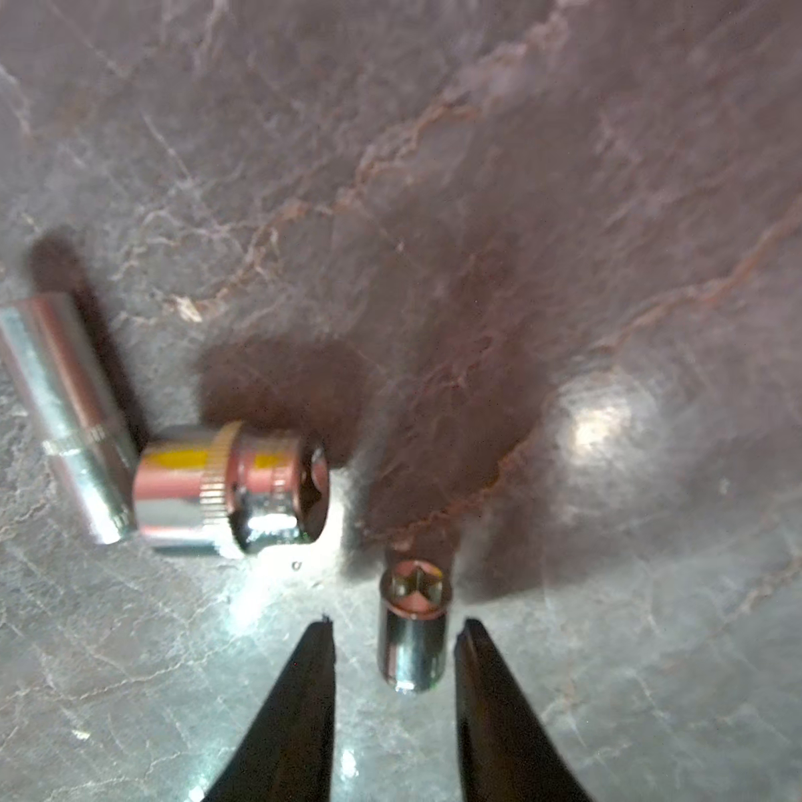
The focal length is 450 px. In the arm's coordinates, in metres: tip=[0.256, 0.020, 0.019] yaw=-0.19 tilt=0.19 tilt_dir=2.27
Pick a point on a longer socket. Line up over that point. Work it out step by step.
Longer socket: pixel (60, 409)
Spot straight below the gripper: (390, 652)
Offset right in the picture ≈ -0.064 m
Offset up in the picture ≈ 0.048 m
Picture right, in the arm's axes = (cos(yaw), sin(yaw)) = (cos(-0.19), sin(-0.19)) = (0.982, -0.189)
Picture up, in the arm's axes = (-sin(yaw), cos(yaw)) = (0.189, 0.982)
Move = offset right × picture right + offset up × picture up = -0.064 × (0.982, -0.189) + 0.048 × (0.189, 0.982) = (-0.054, 0.059) m
Target = tip + move = (0.256, 0.020) + (-0.054, 0.059) = (0.202, 0.079) m
Distance to move = √((-0.054)² + 0.059²) = 0.080 m
Lined up before the move (within 0.02 m)? 0.080 ≥ 0.02, so no
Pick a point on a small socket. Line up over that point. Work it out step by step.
Small socket: pixel (414, 634)
Spot straight below the gripper: (390, 652)
Offset right in the picture ≈ 0.005 m
Offset up in the picture ≈ 0.006 m
Picture right, in the arm's axes = (cos(yaw), sin(yaw)) = (cos(-0.19), sin(-0.19)) = (0.982, -0.189)
Picture up, in the arm's axes = (-sin(yaw), cos(yaw)) = (0.189, 0.982)
Move = offset right × picture right + offset up × picture up = 0.005 × (0.982, -0.189) + 0.006 × (0.189, 0.982) = (0.006, 0.005) m
Target = tip + move = (0.256, 0.020) + (0.006, 0.005) = (0.262, 0.025) m
Distance to move = √(0.006² + 0.005²) = 0.008 m
Lined up before the move (within 0.02 m)? 0.008 < 0.02, so yes
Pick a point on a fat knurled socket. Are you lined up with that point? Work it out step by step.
Fat knurled socket: pixel (233, 489)
Spot straight below the gripper: (390, 652)
Offset right in the picture ≈ -0.026 m
Offset up in the picture ≈ 0.040 m
Picture right, in the arm's axes = (cos(yaw), sin(yaw)) = (cos(-0.19), sin(-0.19)) = (0.982, -0.189)
Picture up, in the arm's axes = (-sin(yaw), cos(yaw)) = (0.189, 0.982)
Move = offset right × picture right + offset up × picture up = -0.026 × (0.982, -0.189) + 0.040 × (0.189, 0.982) = (-0.018, 0.044) m
Target = tip + move = (0.256, 0.020) + (-0.018, 0.044) = (0.238, 0.064) m
Distance to move = √((-0.018)² + 0.044²) = 0.048 m
Lined up (within 0.02 m)? 0.048 ≥ 0.02, so no
